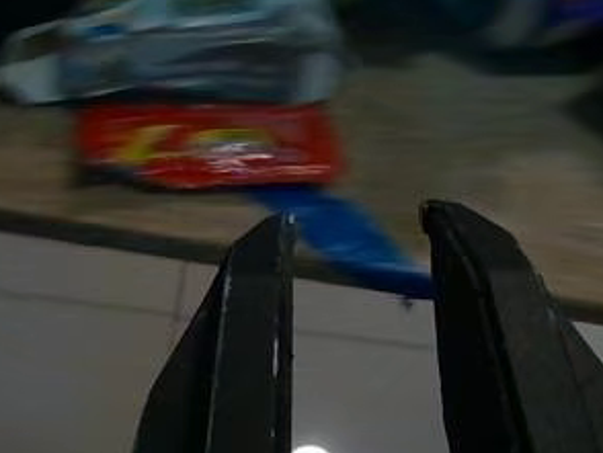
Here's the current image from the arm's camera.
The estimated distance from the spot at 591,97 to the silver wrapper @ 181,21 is 14 cm.
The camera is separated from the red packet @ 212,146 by 23 cm.
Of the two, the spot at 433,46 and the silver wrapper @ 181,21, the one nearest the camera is the silver wrapper @ 181,21.
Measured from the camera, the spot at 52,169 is 22 cm away.
